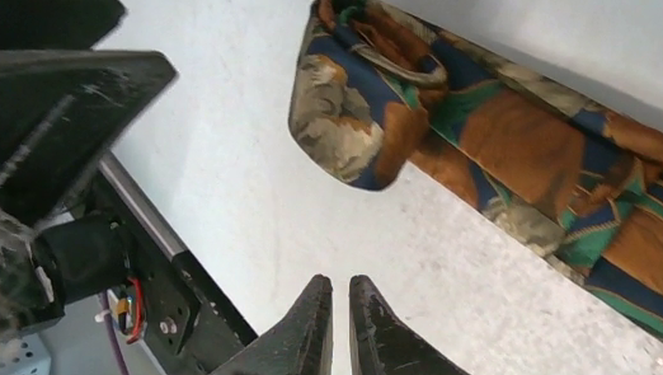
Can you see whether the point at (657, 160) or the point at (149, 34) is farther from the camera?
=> the point at (149, 34)
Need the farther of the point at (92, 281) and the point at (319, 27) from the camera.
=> the point at (92, 281)
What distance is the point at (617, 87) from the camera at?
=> 185 millimetres
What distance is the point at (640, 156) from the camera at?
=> 176 millimetres
